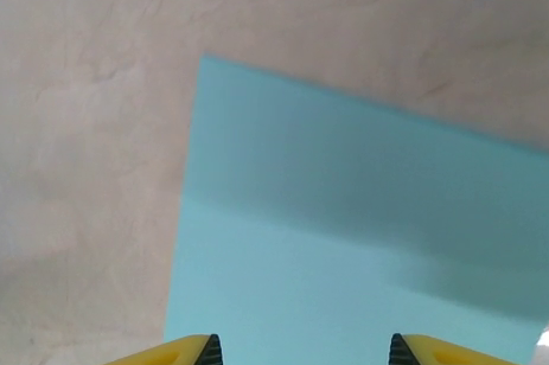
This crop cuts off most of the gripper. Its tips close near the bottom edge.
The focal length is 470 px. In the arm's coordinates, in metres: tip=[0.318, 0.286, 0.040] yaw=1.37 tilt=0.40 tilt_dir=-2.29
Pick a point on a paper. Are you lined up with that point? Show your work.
Paper: at (346, 222)
Where the gripper would land: (343, 291)
Error right in the picture: about 0.001 m
Error up in the picture: about 0.020 m
Picture right, in the arm's axes = (cos(yaw), sin(yaw)) = (cos(1.37), sin(1.37)) = (0.199, 0.980)
Picture up, in the arm's axes = (-sin(yaw), cos(yaw)) = (-0.980, 0.199)
Move = error right * picture right + error up * picture up = 0.001 * (0.199, 0.980) + 0.020 * (-0.980, 0.199) = (-0.019, 0.005) m
Goal = tip + move = (0.318, 0.286) + (-0.019, 0.005) = (0.299, 0.291) m
Distance to move = sqrt((-0.019)^2 + 0.005^2) = 0.01965 m
Lined up (within 0.02 m)? 0.01965 < 0.02, so yes
